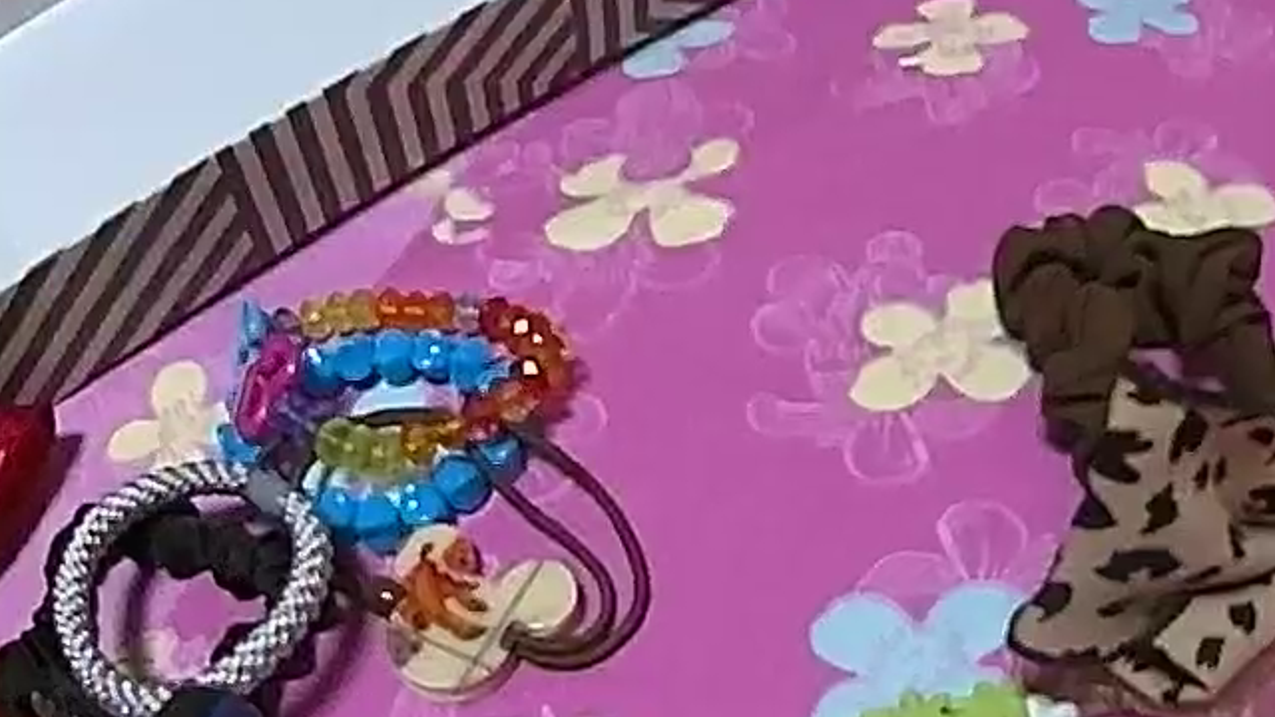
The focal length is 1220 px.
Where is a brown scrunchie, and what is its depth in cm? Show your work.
Pixel: (1090, 289)
Edge pixels: (1012, 336), (1268, 312)
Size in pixels = sqrt((1268 - 1012)**2 + (336 - 312)**2) = 257 px
True size ~ 5.2 cm
Distance = focal length * true size / size in pixels = 1220 * 5.2 / 257 = 24.7 cm
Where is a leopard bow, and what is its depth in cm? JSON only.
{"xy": [1212, 540], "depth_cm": 16.5}
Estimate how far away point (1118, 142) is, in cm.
29.5
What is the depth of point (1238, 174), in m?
0.283
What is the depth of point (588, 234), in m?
0.284
